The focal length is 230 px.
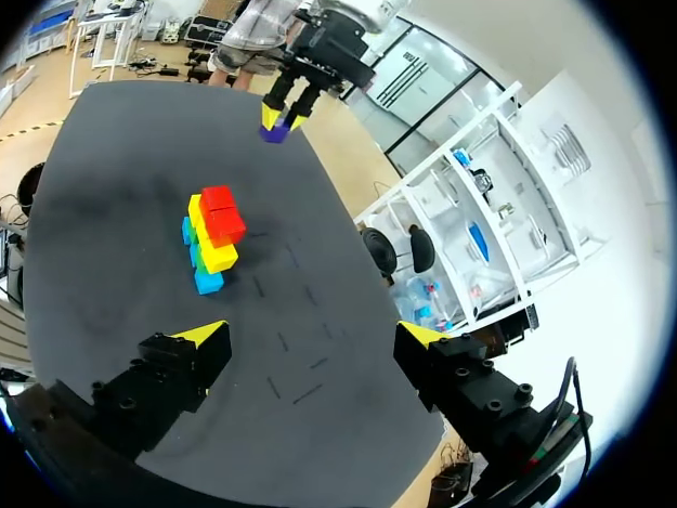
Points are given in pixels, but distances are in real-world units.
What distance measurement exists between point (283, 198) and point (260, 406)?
0.377m

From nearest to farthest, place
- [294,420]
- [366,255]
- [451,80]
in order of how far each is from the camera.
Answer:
[294,420]
[366,255]
[451,80]

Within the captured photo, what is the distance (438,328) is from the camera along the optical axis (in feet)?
4.136

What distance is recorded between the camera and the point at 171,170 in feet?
0.983

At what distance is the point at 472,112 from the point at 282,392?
10.438 feet

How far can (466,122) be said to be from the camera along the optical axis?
2213mm

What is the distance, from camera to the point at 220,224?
204mm

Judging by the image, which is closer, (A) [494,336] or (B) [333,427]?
(B) [333,427]

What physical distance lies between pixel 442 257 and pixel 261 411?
1.400 m

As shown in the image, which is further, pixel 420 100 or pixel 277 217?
pixel 420 100

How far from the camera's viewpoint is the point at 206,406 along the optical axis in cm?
19.8

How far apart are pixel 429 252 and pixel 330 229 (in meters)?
0.870

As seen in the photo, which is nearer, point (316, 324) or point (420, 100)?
point (316, 324)

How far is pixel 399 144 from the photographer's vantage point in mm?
3054

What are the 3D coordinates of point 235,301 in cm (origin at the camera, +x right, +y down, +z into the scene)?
(-14.3, 6.8, 29.4)

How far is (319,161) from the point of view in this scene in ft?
1.946

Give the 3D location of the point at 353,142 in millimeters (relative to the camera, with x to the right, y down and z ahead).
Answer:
(217, -1456, 2750)

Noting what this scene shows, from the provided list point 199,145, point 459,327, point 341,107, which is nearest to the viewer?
point 199,145

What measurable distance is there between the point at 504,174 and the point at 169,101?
1875 millimetres

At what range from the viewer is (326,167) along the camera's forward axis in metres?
2.049

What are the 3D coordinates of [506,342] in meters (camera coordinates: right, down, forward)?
(1.302, 0.691, 1.316)

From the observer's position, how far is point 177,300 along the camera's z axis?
9.33 inches

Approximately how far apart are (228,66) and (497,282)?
2.543 meters
